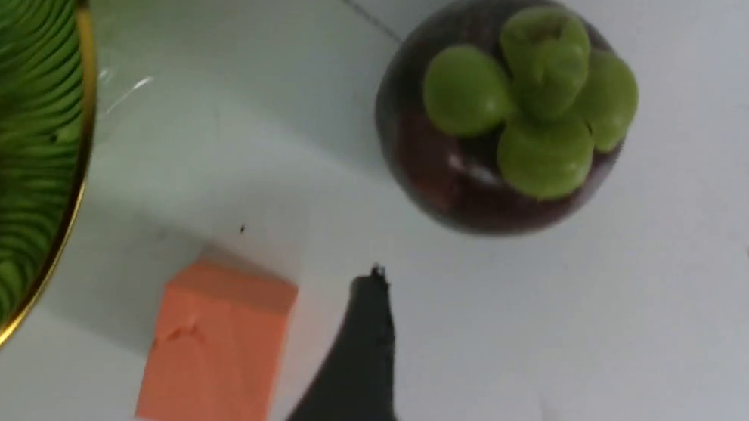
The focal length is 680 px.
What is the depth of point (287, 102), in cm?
22.5
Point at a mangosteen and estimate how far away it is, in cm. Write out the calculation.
Pixel: (493, 119)
Endpoints: (428, 211), (576, 13)
Apparent size = √((576 - 428)² + (211 - 13)²) = 247 px
Real size ≈ 6.1 cm
Depth = focal length × real size / apparent size = 680 × 6.1 / 247 = 16.8 cm
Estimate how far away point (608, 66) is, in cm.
16.3
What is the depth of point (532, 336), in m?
0.217
